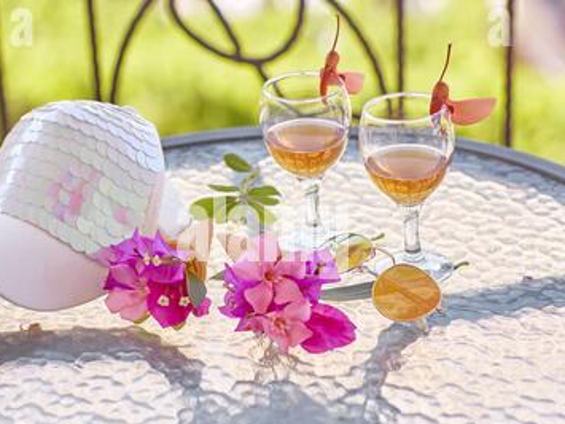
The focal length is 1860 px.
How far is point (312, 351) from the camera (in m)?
1.52
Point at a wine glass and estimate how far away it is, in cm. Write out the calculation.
Location: (408, 164)
Edges: (398, 93), (438, 281)
Span in the image = sqrt((438 - 398)^2 + (281 - 93)^2) = 192 px
Actual span: about 16.6 cm
Distance from the camera = focal length * actual span / span in the image = 1860 * 16.6 / 192 = 160.8 cm
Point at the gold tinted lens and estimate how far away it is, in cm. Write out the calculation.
Location: (406, 294)
Edges: (373, 290), (440, 297)
Span in the image = sqrt((440 - 373)^2 + (297 - 290)^2) = 67 px
Actual span: about 5.6 cm
Distance from the camera = focal length * actual span / span in the image = 1860 * 5.6 / 67 = 155.5 cm
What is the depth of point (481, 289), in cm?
163.7
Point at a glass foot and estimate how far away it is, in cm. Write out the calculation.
Location: (422, 262)
Edges: (376, 263), (452, 266)
Span in the image = sqrt((452 - 376)^2 + (266 - 263)^2) = 76 px
Actual span: about 6.9 cm
Distance from the camera = focal length * actual span / span in the image = 1860 * 6.9 / 76 = 168.9 cm
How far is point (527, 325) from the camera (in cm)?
157.3
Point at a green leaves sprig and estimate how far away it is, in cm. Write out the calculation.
Location: (239, 196)
Edges: (191, 211), (276, 188)
Span in the image = sqrt((276 - 191)^2 + (211 - 188)^2) = 88 px
Actual span: about 8.3 cm
Distance from the camera = focal length * actual span / span in the image = 1860 * 8.3 / 88 = 175.4 cm
